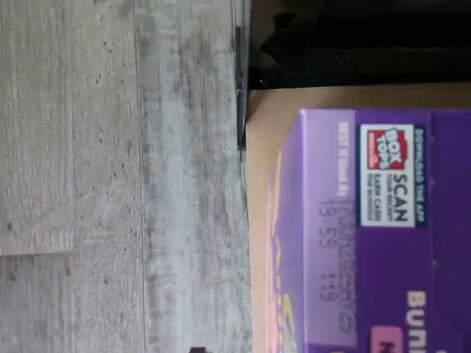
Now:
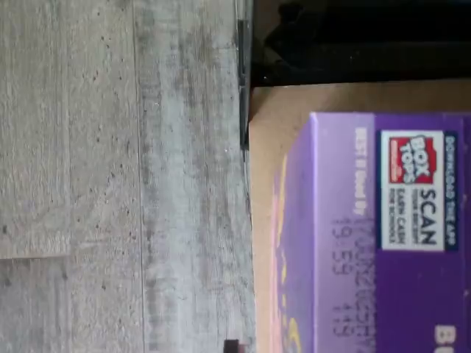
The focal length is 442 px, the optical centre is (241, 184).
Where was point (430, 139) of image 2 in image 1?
[402, 131]
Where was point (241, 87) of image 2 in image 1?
[238, 91]
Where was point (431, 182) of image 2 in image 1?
[403, 168]
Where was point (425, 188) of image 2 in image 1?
[398, 173]
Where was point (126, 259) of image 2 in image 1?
[127, 255]
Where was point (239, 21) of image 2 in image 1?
[236, 28]
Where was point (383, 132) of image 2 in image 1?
[362, 125]
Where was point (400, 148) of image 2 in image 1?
[377, 140]
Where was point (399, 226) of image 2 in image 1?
[376, 206]
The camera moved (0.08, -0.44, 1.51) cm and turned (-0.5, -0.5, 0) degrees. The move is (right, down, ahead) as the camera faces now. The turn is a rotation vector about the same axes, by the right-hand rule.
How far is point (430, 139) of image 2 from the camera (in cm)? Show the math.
Match in image 1: (402, 131)
Lens distortion: small
Corrected for the turn = (402, 131) rotated by (0.5, 0.5, 0) degrees = (407, 127)
Parallax in x = 407 - 430 = -23 px
Pixels from centre = 407 - 241 = 166 px
Depth = (focal length × move right - pixels from centre × move ahead) / parallax = (442 × 0.08 - 166 × 1.51) / (-23) = (35.36 - 250.66) / (-23) = -215.3 / (-23) = 9.4 cm
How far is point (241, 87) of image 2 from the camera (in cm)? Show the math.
Match in image 1: (238, 91)
Lens distortion: small
Corrected for the turn = (238, 91) rotated by (0.5, 0.5, 0) degrees = (242, 87)
Parallax in x = 242 - 241 = 1 px, too small to triangulate
Depth ≈ 36.6 cm
